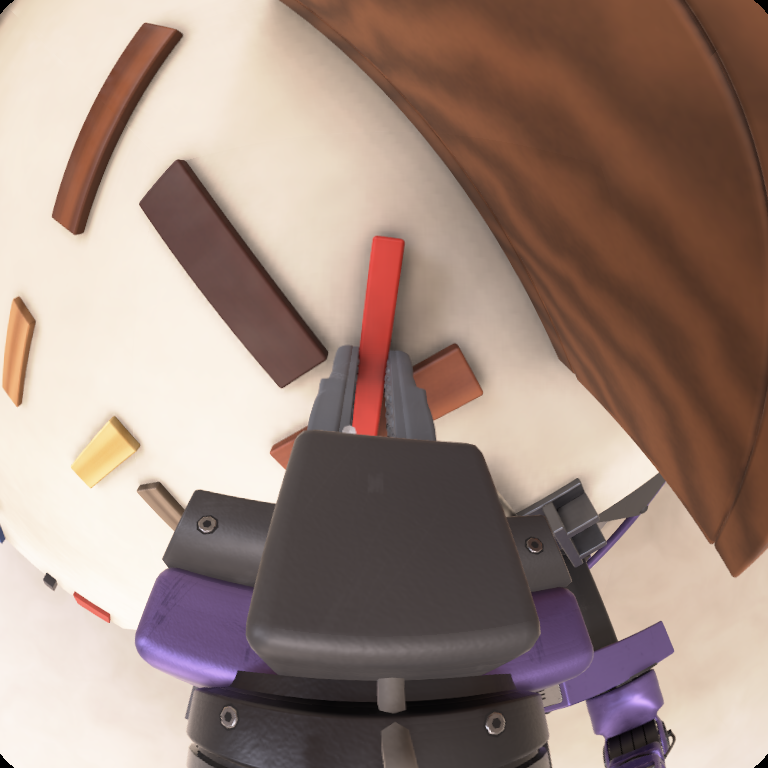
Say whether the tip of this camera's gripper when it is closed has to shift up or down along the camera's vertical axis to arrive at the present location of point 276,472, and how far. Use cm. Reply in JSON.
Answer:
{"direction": "down", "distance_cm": 7.7}

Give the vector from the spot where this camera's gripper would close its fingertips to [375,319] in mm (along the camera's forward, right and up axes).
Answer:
(-17, 2, 19)

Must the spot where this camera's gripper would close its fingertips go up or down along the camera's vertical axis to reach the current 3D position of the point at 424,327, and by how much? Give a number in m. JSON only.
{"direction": "up", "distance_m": 0.019}

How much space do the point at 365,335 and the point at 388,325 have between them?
1.2cm

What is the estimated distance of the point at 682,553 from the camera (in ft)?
3.47

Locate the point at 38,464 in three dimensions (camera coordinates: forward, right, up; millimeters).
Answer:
(240, -463, -108)

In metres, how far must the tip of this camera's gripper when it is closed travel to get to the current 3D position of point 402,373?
0.03

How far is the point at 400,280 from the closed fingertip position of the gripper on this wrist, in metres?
0.04

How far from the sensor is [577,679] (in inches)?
10.61

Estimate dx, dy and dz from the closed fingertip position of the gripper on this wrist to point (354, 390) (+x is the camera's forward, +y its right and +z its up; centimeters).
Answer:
(-3.8, -0.6, -1.4)

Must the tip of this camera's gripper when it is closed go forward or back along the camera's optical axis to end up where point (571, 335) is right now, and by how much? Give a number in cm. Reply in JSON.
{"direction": "back", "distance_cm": 3.9}

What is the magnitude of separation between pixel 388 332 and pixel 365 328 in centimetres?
1.1

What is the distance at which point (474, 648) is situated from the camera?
2.3 centimetres

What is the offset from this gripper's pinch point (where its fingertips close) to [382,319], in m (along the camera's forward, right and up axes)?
(-0.017, 0.005, 0.019)

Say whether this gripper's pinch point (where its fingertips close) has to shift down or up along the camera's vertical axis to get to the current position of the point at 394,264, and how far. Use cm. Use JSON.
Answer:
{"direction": "up", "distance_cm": 4.3}

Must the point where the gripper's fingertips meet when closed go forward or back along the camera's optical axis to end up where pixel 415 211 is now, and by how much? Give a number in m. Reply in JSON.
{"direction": "back", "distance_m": 0.027}

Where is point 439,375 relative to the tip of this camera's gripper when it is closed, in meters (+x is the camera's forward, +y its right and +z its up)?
(0.007, 0.037, -0.007)

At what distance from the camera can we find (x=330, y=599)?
26 mm

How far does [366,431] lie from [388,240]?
0.331ft

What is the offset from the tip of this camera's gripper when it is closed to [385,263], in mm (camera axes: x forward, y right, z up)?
(-28, 7, 44)
